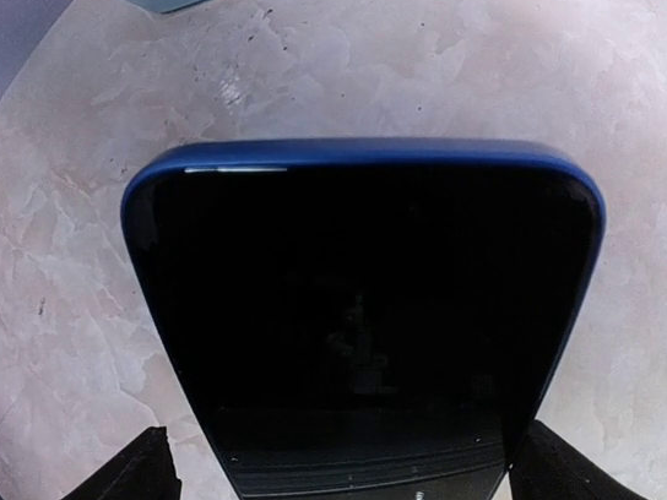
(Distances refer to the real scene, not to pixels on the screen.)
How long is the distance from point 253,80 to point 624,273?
6.79 inches

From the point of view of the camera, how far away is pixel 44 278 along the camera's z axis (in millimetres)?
171

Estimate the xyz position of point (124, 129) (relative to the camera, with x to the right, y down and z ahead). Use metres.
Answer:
(-0.094, -0.054, 0.174)

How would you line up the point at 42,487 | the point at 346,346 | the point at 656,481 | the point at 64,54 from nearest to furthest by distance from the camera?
the point at 346,346
the point at 656,481
the point at 42,487
the point at 64,54

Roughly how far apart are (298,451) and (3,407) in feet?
0.614

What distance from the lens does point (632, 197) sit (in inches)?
5.87

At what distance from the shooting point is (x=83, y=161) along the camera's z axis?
175 millimetres

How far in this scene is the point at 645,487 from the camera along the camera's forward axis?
13.5cm

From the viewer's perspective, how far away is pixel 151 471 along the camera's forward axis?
8.3 cm

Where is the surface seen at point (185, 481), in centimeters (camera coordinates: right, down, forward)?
(-6.1, 9.6, 15.5)

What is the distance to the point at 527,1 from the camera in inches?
6.40

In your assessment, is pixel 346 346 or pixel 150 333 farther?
pixel 150 333

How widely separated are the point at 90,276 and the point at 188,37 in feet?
0.383

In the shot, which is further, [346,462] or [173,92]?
[173,92]

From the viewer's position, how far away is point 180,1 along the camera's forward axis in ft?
0.552

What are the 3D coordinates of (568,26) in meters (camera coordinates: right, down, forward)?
(0.108, -0.102, 0.159)

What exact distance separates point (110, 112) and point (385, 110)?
0.125 metres

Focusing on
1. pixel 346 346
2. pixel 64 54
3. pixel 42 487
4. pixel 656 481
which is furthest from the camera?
pixel 64 54

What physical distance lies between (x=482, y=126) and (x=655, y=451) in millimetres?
159

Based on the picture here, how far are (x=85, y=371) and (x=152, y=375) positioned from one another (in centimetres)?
3.6

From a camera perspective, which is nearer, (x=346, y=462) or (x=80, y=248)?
(x=346, y=462)

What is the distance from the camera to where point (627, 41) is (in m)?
0.156

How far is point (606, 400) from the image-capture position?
142 millimetres
